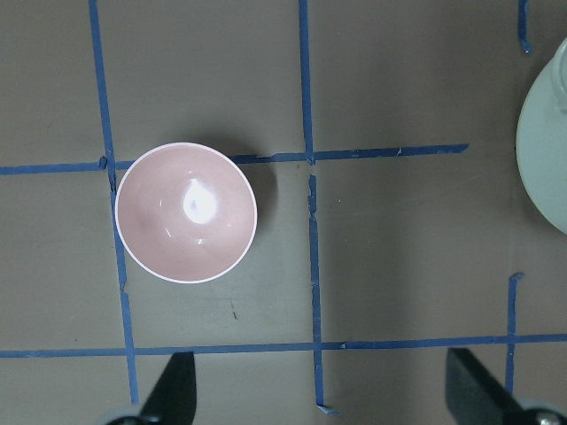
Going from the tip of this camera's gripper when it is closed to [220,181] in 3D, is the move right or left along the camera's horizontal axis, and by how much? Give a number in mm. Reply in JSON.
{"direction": "left", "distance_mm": 91}

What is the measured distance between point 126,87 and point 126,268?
0.220 metres

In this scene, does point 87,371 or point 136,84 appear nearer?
point 136,84

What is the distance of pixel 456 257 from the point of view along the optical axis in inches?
19.55

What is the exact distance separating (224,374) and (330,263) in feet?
0.656

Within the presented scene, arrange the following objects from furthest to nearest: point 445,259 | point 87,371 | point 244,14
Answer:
point 87,371 > point 445,259 > point 244,14

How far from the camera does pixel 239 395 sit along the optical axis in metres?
0.531

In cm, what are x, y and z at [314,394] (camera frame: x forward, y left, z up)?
(52.8, -3.5, -23.6)

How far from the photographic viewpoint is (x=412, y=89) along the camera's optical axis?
471mm

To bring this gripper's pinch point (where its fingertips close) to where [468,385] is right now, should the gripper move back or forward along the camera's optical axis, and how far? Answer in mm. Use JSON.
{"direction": "back", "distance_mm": 33}

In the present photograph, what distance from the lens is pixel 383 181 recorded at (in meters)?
0.487

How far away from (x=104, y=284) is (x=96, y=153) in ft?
0.537

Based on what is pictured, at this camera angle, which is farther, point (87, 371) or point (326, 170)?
point (87, 371)

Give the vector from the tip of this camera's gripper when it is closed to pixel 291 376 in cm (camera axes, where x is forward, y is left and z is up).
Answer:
(36.5, 0.7, -15.3)

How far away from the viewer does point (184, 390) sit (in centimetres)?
13.2

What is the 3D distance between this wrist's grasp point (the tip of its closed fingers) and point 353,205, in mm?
345

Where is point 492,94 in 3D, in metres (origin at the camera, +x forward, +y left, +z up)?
(0.469, -0.234, 0.135)

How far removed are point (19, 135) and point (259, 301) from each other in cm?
35.5

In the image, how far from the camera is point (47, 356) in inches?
20.98

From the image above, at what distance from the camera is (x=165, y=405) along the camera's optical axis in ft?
0.368

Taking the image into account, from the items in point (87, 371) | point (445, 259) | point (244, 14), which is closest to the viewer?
point (244, 14)

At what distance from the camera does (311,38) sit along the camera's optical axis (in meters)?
0.466

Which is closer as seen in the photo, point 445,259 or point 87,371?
point 445,259

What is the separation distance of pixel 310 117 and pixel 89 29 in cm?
27.6

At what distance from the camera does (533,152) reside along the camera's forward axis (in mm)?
461

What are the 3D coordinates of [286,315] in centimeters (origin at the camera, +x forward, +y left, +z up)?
(51.4, 0.1, -13.1)

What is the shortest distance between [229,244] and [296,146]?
14.0 centimetres
